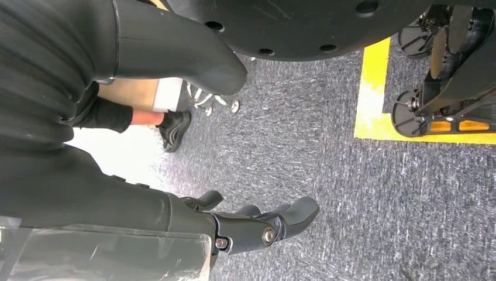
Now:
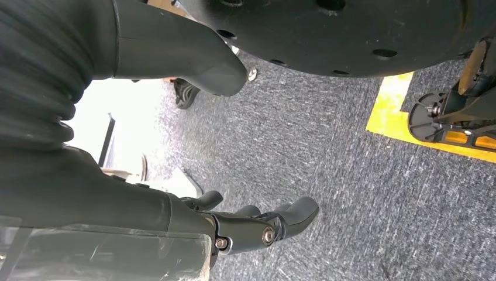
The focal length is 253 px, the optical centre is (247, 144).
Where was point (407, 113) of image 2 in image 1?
[389, 114]
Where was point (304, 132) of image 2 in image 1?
[295, 151]
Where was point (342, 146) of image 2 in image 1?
[335, 157]
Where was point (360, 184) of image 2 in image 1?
[360, 191]
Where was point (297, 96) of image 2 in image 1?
[282, 119]
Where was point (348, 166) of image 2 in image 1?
[345, 175]
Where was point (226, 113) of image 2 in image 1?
[215, 148]
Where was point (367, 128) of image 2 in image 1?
[355, 135]
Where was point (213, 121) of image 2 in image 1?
[204, 158]
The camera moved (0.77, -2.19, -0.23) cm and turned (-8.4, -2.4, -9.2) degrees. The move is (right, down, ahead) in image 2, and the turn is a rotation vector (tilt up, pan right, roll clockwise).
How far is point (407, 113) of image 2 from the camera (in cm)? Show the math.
Same point in image 1: (389, 114)
Lens distortion: small
With the camera's turn undone = (389, 114) rotated by (8.4, 2.4, 9.2) degrees = (413, 100)
Parallax in y = 100 - 113 = -13 px
Pixels from centre = 100 - 144 = -44 px
Depth = (focal length * move down - pixels from centre * move ahead) / parallax = (253 * (-2.19) - (-44) * (-0.23)) / (-13) = (-554.07 - 10.12) / (-13) = -564.19 / (-13) = 43.4 cm
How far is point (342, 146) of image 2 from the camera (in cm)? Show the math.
Same point in image 1: (335, 157)
Lens distortion: small
With the camera's turn undone = (335, 157) rotated by (8.4, 2.4, 9.2) degrees = (347, 135)
Parallax in y = 135 - 146 = -11 px
Pixels from centre = 135 - 144 = -9 px
Depth = (focal length * move down - pixels from centre * move ahead) / parallax = (253 * (-2.19) - (-9) * (-0.23)) / (-11) = (-554.07 - 2.07) / (-11) = -556.14 / (-11) = 50.6 cm
